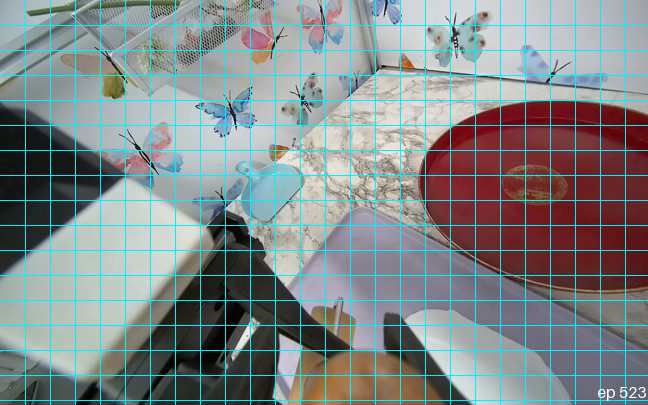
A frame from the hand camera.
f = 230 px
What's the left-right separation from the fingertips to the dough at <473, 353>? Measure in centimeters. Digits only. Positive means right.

+15.9

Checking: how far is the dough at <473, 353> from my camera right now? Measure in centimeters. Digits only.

24.7

